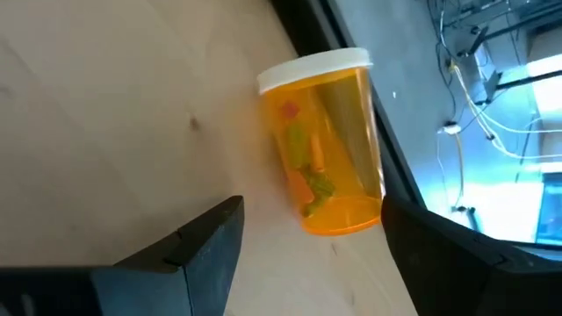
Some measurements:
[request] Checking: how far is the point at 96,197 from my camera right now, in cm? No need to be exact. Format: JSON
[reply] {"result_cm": 9}
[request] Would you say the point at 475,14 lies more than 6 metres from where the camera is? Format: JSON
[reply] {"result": false}
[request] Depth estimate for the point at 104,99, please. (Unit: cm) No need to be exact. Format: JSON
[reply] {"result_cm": 9}
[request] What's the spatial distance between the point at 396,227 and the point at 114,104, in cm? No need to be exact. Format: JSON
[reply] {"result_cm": 10}
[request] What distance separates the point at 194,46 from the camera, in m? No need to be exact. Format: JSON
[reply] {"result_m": 0.11}
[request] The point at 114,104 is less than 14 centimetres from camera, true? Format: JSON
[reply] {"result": true}
